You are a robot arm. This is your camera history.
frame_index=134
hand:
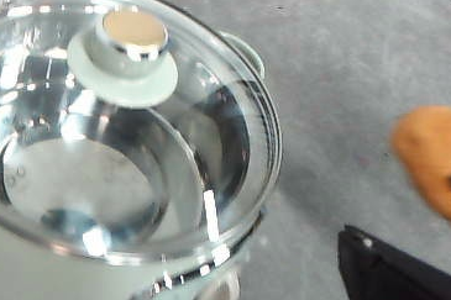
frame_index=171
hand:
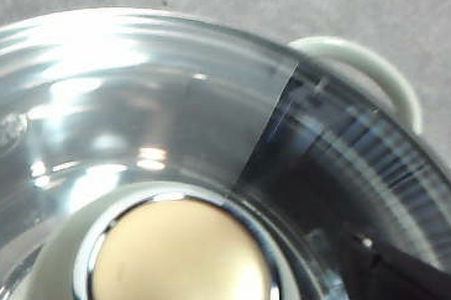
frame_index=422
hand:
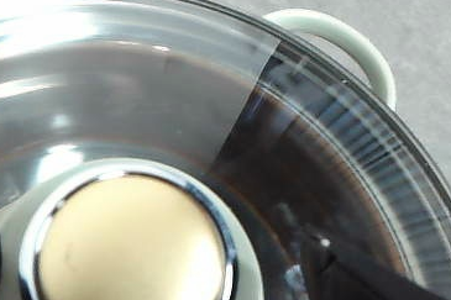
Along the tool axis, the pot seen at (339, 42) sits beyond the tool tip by 12.7 centimetres.
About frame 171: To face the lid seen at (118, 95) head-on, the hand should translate 1.3 centimetres to the left and 0.6 centimetres up.
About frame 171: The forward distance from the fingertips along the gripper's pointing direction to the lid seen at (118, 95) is 10.6 centimetres.
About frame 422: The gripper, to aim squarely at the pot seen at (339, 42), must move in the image up.
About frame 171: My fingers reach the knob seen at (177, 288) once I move 0.6 centimetres to the right, 0.2 centimetres down and 1.3 centimetres back.
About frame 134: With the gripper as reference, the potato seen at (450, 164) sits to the right.
